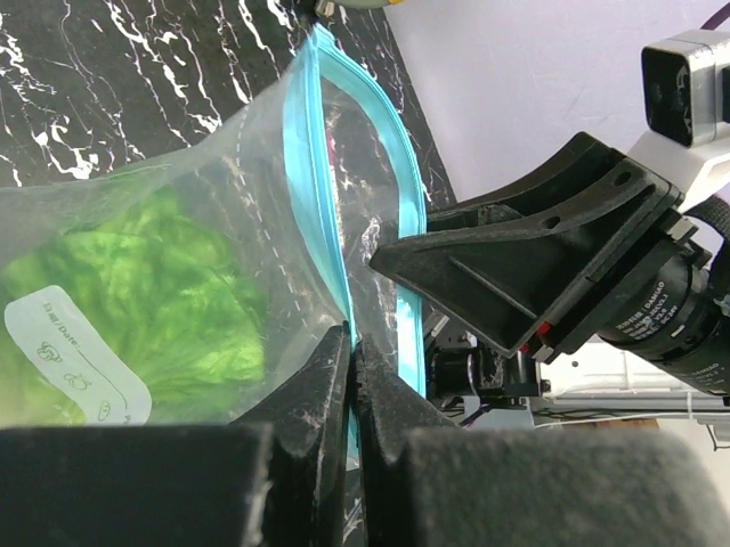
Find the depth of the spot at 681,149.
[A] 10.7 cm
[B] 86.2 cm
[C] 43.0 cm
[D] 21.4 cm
[D] 21.4 cm

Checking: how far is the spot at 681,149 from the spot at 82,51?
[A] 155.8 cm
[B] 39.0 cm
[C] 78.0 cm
[B] 39.0 cm

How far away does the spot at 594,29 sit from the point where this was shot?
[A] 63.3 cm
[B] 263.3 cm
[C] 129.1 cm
[A] 63.3 cm

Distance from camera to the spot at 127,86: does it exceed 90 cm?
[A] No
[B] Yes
[A] No

